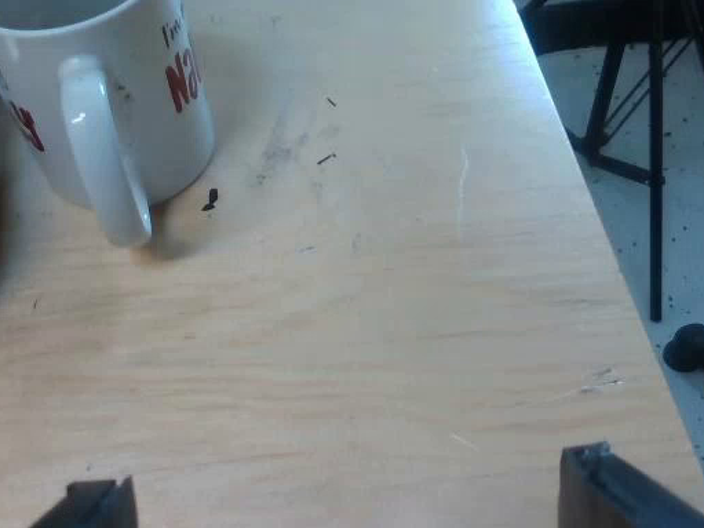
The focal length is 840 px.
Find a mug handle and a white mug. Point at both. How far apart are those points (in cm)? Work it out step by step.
Mug handle: at (113, 185), depth ≈ 30.6 cm
White mug: at (94, 70), depth ≈ 30.2 cm
Difference in the image plane ≈ 4.0 cm
Depth difference = 30.6 - 30.2 = 0.4 cm
Straight-line distance = √(difference in the image plane² + depth difference²) = √(4.0² + 0.4²) = 4.0 cm
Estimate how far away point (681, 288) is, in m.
1.268
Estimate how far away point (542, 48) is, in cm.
155.2
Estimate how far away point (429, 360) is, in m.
0.324
